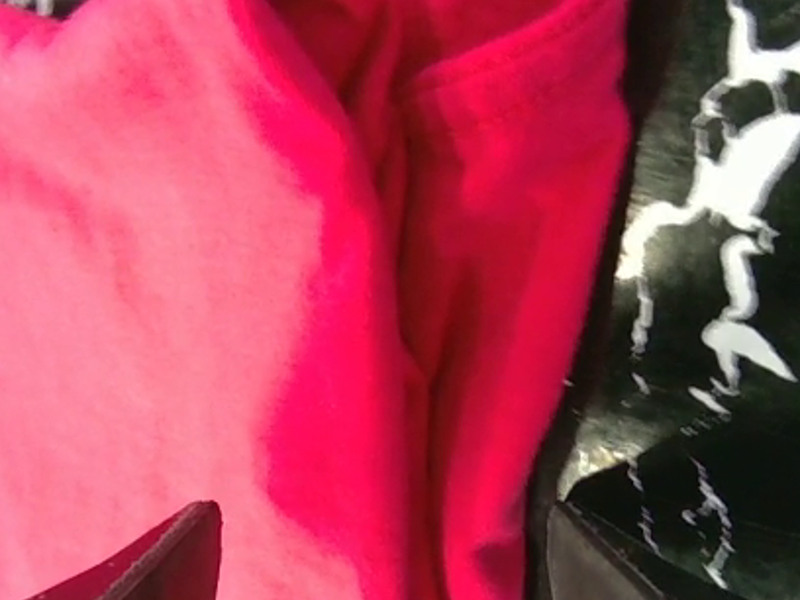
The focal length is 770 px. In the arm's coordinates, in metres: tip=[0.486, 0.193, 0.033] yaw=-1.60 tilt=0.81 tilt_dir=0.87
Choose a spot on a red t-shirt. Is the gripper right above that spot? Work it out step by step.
Red t-shirt: at (208, 330)
Spot straight below the gripper: (383, 516)
Gap right in the picture ≈ -0.038 m
Gap up in the picture ≈ 0.033 m
Picture right, in the arm's axes = (cos(yaw), sin(yaw)) = (cos(-1.60), sin(-1.60)) = (-0.029, -1.000)
Picture up, in the arm's axes = (-sin(yaw), cos(yaw)) = (1.000, -0.029)
Move = gap right * picture right + gap up * picture up = -0.038 * (-0.029, -1.000) + 0.033 * (1.000, -0.029) = (0.034, 0.037) m
New position = tip + move = (0.486, 0.193) + (0.034, 0.037) = (0.520, 0.230) m
Length of the move = sqrt(0.034^2 + 0.037^2) = 0.050 m
Lined up (within 0.02 m)? 0.050 >= 0.02, so no
